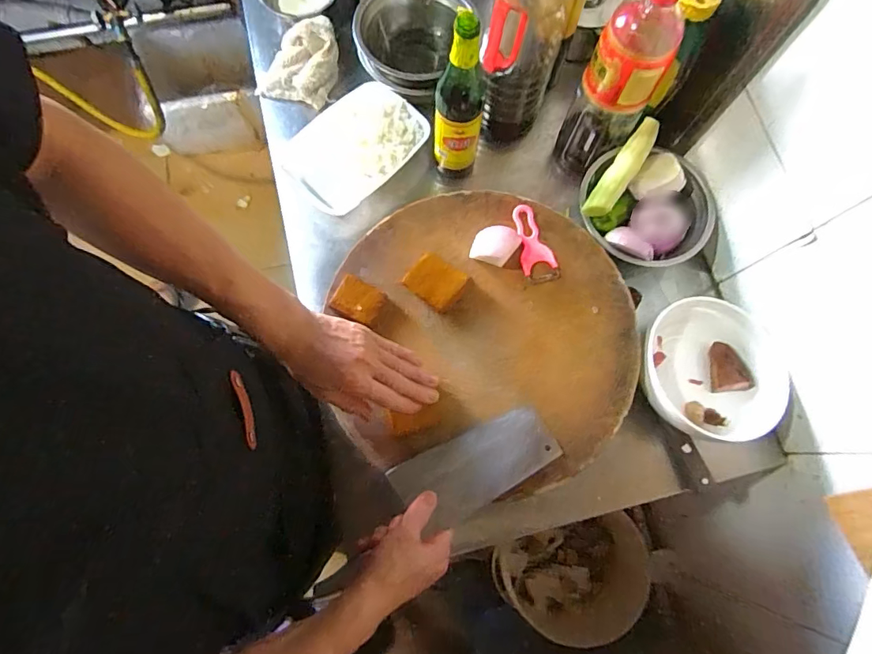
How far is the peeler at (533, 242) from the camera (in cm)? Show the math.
Edge pixels: (519, 203), (544, 278)
Physical size ≈ 9.9 cm
Apparent size = √((544 − 519)² + (278 − 203)²) = 79 px
Focal length ≈ 480 px
Depth = focal length × physical size / apparent size = 480 × 9.9 / 79 = 60.2 cm
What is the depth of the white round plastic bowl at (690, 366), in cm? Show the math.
Edge pixels: (641, 376), (790, 376)
Physical size ≈ 19.3 cm
Apparent size = 790 − 641 = 149 px
Depth = focal length × physical size / apparent size = 480 × 19.3 / 149 = 62.2 cm
